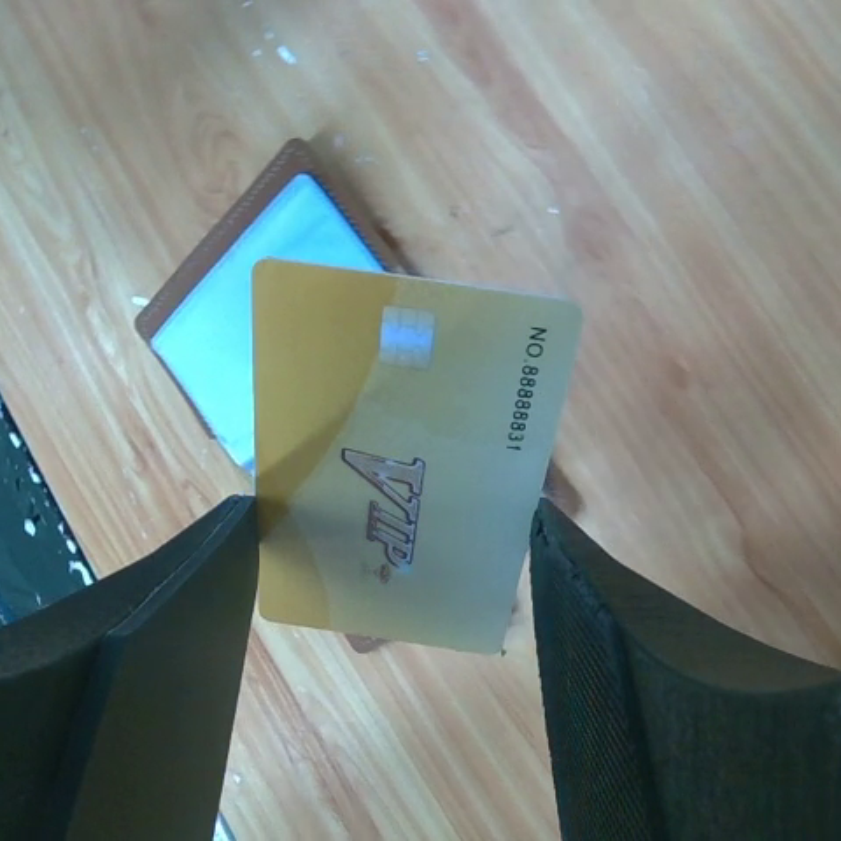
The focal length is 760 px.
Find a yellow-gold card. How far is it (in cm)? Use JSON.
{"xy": [409, 367], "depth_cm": 12.7}
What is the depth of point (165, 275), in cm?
30.4
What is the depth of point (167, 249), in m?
0.30
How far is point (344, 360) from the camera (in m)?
0.13
